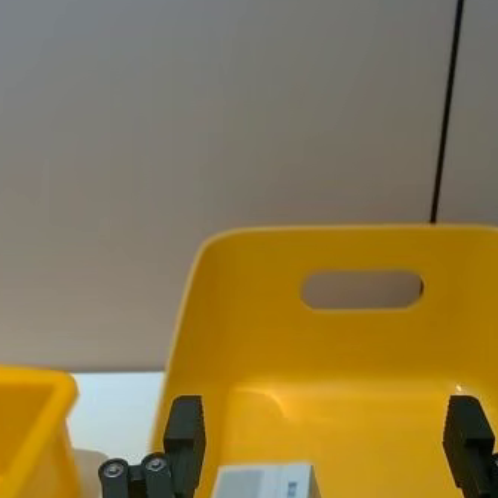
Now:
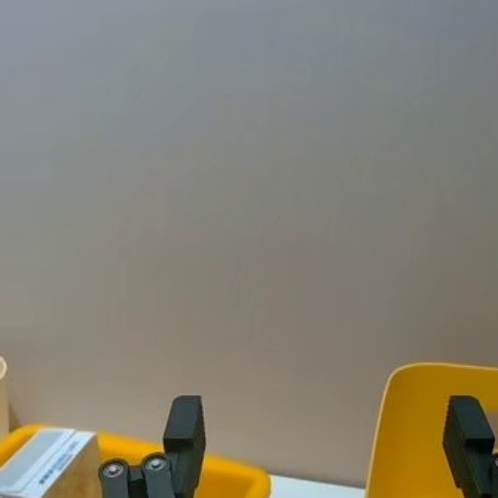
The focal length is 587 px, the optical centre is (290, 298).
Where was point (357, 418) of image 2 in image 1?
[180, 298]
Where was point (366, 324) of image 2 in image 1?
[172, 194]
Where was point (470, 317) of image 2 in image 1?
[285, 173]
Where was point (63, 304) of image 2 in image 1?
out of view
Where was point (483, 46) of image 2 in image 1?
out of view
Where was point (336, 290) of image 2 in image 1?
[132, 157]
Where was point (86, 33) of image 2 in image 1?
out of view
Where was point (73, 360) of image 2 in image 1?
out of view
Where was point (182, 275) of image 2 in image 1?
out of view
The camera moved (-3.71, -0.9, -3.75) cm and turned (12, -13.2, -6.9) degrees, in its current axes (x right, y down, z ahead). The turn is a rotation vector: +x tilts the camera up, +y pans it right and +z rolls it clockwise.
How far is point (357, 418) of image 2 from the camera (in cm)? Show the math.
In image 1: (180, 298)
Lens distortion: small
Without the rotation = (180, 298) rotated by (-12, 13.2, 6.9) degrees = (309, 417)
Disparity in x = 309 - 357 = -48 px
Pixels from centre = 309 - 290 = 19 px
Depth = (focal length * move right - pixels from centre * move ahead) / disparity = (587 * (-3.71) - 19 * (-3.75)) / (-48) = (-2177.77 - (-71.25)) / (-48) = -2106.52 / (-48) = 43.9 cm
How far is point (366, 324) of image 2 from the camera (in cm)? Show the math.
In image 1: (172, 194)
Lens distortion: small
Without the rotation = (172, 194) rotated by (-12, 13.2, 6.9) degrees = (315, 314)
Disparity in x = 315 - 366 = -51 px
Pixels from centre = 315 - 290 = 25 px
Depth = (focal length * move right - pixels from centre * move ahead) / disparity = (587 * (-3.71) - 25 * (-3.75)) / (-51) = (-2177.77 - (-93.75)) / (-51) = -2084.02 / (-51) = 40.9 cm
